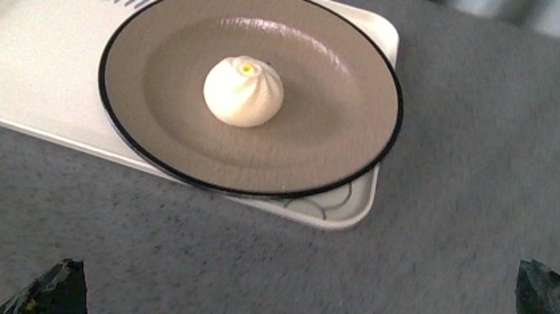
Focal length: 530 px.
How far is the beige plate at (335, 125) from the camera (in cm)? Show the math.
True span ~ 21.6 cm
Edge pixels: (100, 72), (400, 110)
Apparent span = sqrt((400 - 100)**2 + (110 - 72)**2) = 302 px
Distance = focal length * true span / apparent span = 530 * 21.6 / 302 = 37.9 cm
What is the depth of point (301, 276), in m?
0.34
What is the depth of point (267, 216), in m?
0.36
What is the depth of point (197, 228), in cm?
35.1
